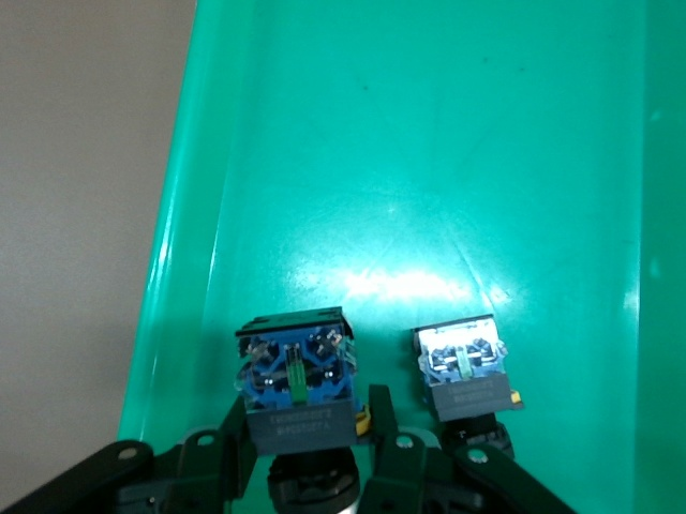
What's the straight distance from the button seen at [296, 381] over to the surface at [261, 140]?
Around 14.1 cm, point to point.
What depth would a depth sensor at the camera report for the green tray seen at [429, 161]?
It's about 21.6 cm away.
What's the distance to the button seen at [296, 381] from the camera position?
Maybe 12.8 cm.
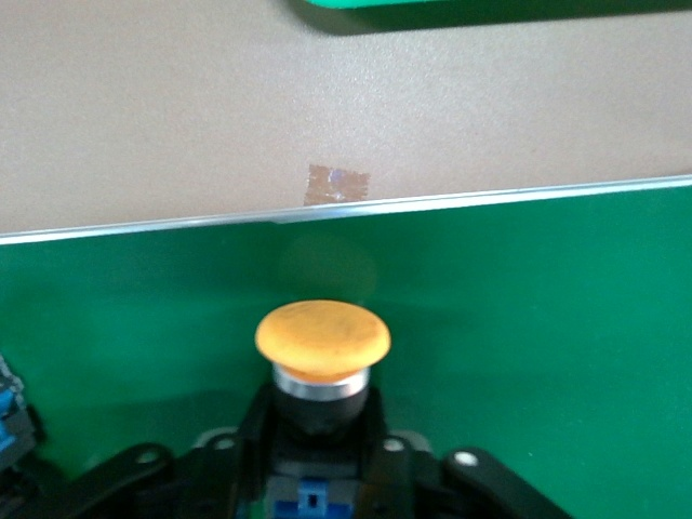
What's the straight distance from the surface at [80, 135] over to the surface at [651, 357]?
Around 25.6 cm, point to point.
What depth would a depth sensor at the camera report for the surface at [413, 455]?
It's about 11.3 cm away.
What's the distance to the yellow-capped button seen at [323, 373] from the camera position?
Maybe 12.0 cm.
